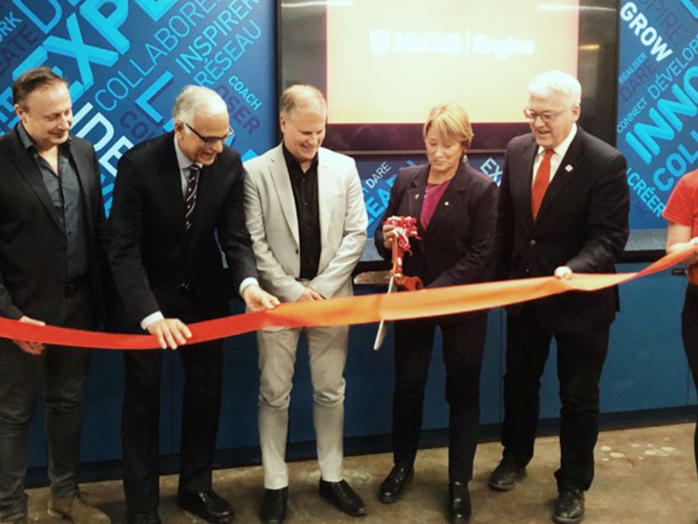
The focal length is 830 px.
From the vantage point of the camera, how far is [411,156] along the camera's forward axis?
4.21 metres

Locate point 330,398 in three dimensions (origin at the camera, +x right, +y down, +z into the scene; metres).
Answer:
(-0.07, 0.52, 3.21)

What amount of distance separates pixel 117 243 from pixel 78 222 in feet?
0.55

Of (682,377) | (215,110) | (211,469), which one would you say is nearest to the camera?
(215,110)

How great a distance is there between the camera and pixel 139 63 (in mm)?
3740

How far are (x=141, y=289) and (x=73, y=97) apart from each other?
52.3 inches

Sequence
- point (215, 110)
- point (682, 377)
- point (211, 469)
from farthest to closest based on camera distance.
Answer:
1. point (682, 377)
2. point (211, 469)
3. point (215, 110)

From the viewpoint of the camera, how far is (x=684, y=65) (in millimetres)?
4528

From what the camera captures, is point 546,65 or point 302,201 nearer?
point 302,201

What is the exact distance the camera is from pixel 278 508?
3190 millimetres

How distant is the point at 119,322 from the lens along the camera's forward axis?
2.96 meters

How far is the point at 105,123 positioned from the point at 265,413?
1.56 metres

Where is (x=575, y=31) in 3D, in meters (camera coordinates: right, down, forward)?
(1.18, -1.20, 4.30)

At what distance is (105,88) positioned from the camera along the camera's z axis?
3.72 meters

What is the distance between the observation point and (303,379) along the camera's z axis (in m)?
3.75

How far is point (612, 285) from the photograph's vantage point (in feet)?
10.1

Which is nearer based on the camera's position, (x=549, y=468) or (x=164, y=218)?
(x=164, y=218)

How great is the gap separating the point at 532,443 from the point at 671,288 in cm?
116

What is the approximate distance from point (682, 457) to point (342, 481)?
1.65 metres

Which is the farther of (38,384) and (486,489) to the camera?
(486,489)

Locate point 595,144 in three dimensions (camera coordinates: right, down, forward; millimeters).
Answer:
(893, -426, 3015)

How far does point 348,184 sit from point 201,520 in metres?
1.41

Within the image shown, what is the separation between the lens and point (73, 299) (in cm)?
286
